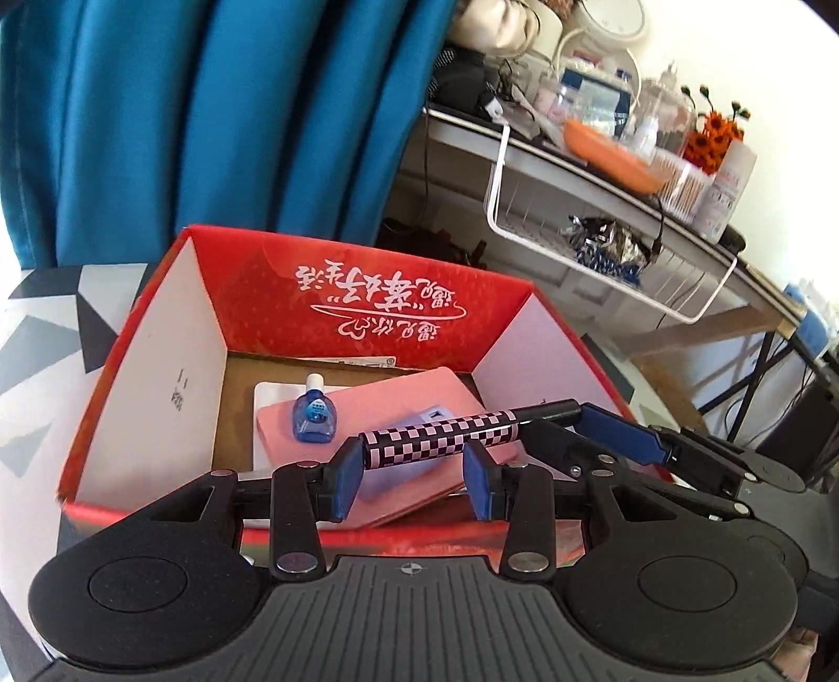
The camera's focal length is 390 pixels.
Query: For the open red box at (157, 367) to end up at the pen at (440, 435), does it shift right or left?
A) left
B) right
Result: B
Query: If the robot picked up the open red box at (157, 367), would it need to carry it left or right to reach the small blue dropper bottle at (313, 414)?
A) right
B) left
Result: A
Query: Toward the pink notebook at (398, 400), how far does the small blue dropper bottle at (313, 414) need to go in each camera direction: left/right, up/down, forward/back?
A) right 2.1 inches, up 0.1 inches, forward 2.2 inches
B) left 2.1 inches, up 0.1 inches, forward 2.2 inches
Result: A
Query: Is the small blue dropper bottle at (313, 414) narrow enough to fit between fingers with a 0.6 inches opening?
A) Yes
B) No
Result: B
